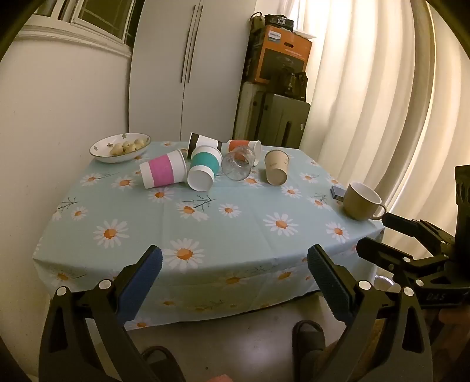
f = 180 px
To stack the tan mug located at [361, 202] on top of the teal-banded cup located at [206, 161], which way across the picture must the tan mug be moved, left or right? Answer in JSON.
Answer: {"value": "left"}
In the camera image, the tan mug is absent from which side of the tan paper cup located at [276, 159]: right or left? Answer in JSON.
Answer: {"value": "left"}
